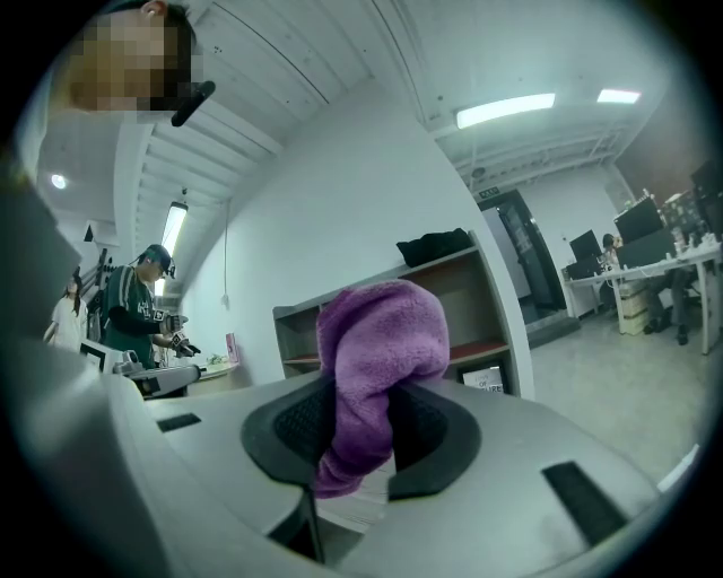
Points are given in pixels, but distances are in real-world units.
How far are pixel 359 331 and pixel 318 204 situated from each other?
0.961m

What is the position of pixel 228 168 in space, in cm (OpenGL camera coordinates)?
(-142.3, 125.0, -134.2)

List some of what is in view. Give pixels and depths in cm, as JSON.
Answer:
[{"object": "shelf", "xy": [475, 299], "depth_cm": 50.2}, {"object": "cloth", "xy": [379, 339], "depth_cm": 8.7}]

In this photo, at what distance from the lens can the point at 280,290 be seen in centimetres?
98.4

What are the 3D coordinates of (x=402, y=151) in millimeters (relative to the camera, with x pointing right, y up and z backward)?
(199, 633, -677)

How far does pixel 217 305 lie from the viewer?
1513 mm

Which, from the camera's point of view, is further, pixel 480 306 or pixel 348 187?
pixel 348 187

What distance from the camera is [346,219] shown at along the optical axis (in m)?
0.791

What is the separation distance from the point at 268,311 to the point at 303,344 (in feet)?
1.280

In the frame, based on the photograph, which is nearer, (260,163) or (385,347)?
(385,347)

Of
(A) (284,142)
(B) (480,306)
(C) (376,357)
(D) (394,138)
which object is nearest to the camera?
(C) (376,357)

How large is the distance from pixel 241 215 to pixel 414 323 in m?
1.948

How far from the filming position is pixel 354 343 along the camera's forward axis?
0.297ft

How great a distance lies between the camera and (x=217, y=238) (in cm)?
171.5

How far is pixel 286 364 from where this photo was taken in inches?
28.92

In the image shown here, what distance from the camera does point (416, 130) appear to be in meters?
0.652

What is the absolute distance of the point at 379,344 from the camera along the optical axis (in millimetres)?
86

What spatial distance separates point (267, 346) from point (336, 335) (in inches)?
46.33
